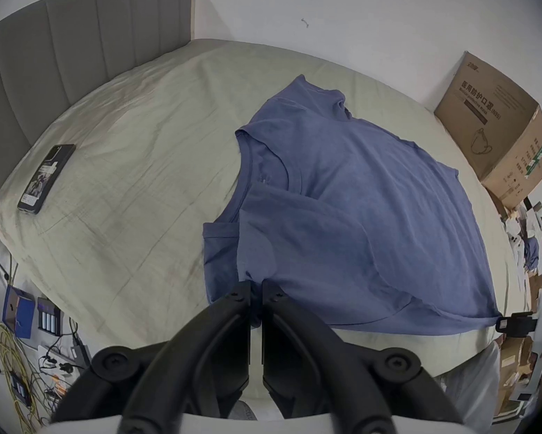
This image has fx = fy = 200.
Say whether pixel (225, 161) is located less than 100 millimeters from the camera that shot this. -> No
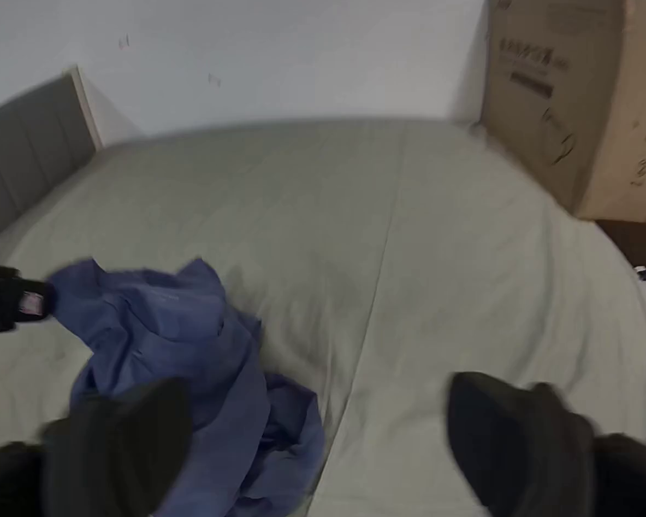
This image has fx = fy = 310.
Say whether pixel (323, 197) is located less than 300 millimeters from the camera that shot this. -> No
